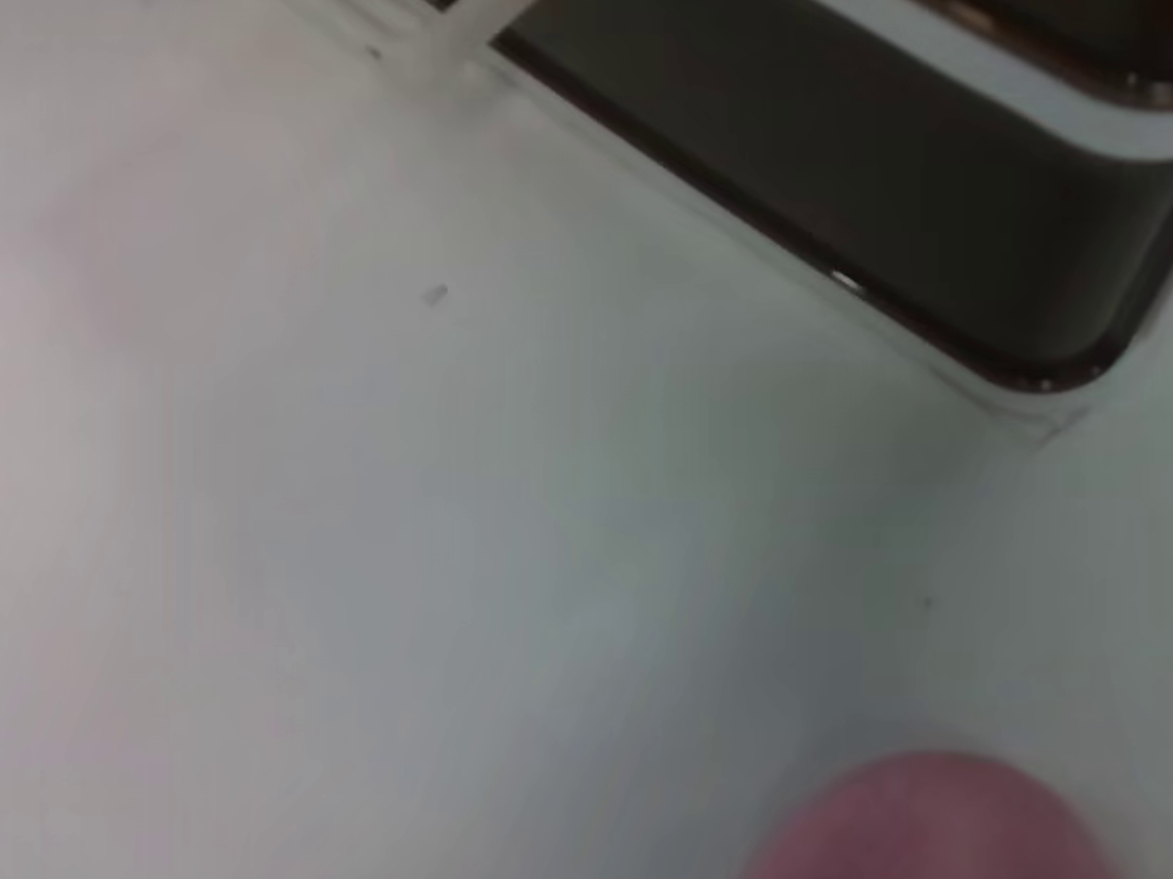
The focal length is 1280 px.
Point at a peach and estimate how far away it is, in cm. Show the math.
Pixel: (931, 861)
Opposite edges: (755, 857), (1103, 857)
Span in the image = 1103 - 755 = 348 px
Actual span ≈ 5.6 cm
Depth = focal length × actual span / span in the image = 1280 × 5.6 / 348 = 20.6 cm
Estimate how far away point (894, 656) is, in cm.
22.9
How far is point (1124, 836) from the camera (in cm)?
21.1
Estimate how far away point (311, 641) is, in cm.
24.8
